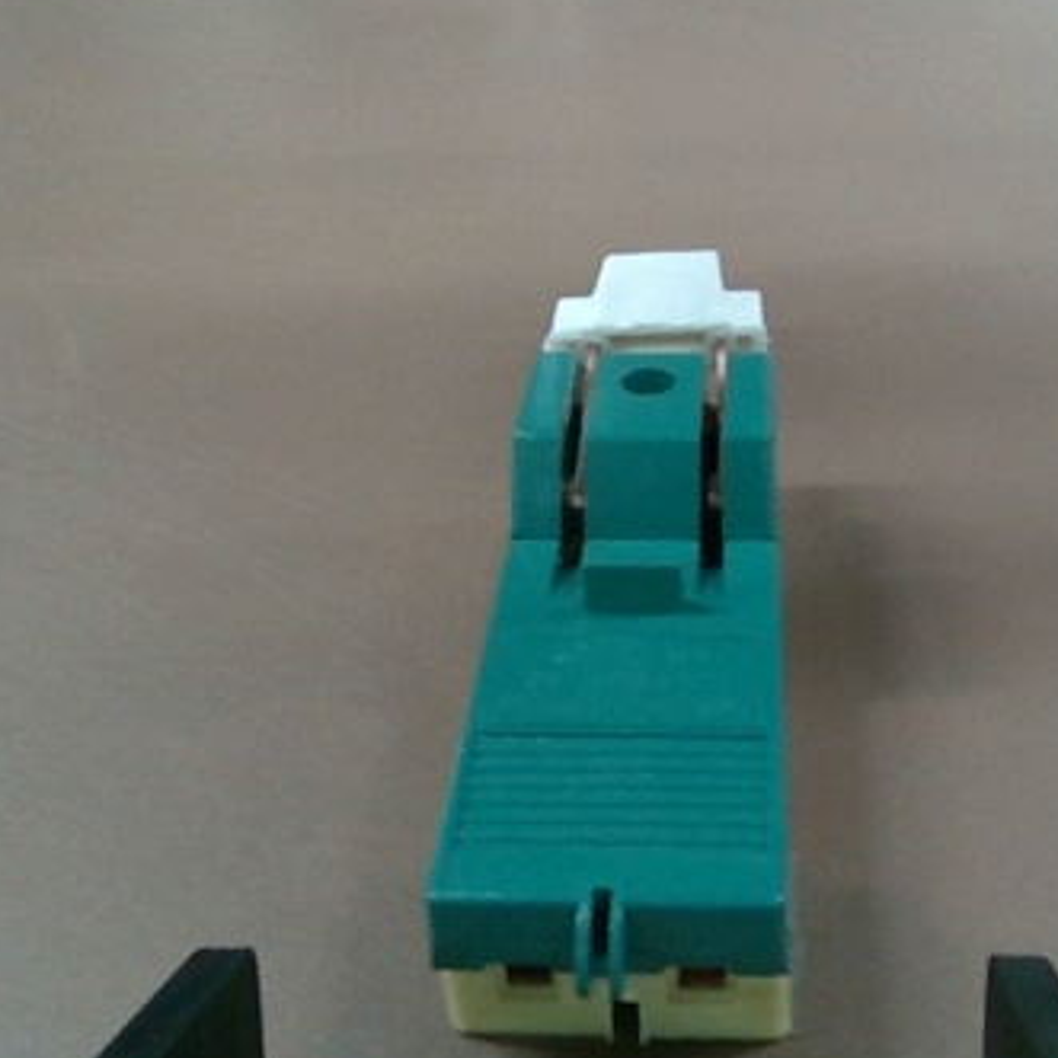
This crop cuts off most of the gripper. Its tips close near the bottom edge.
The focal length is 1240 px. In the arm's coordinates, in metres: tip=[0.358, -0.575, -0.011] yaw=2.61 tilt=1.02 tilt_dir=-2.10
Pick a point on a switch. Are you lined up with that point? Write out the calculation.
Switch: at (621, 707)
Spot straight below the gripper: (622, 1025)
Error right in the image ≈ 0.000 m
Error up in the image ≈ 0.028 m
Image right, in the arm's axes = (cos(yaw), sin(yaw)) = (cos(2.61), sin(2.61)) = (-0.862, 0.507)
Image up, in the arm's axes = (-sin(yaw), cos(yaw)) = (-0.507, -0.862)
Move = error right * image right + error up * image up = 0.000 * (-0.862, 0.507) + 0.028 * (-0.507, -0.862) = (-0.014, -0.024) m
Goal = tip + move = (0.358, -0.575) + (-0.014, -0.024) = (0.344, -0.599) m
Distance to move = sqrt((-0.014)^2 + (-0.024)^2) = 0.028 m
Lined up (within 0.02 m)? 0.028 >= 0.02, so no
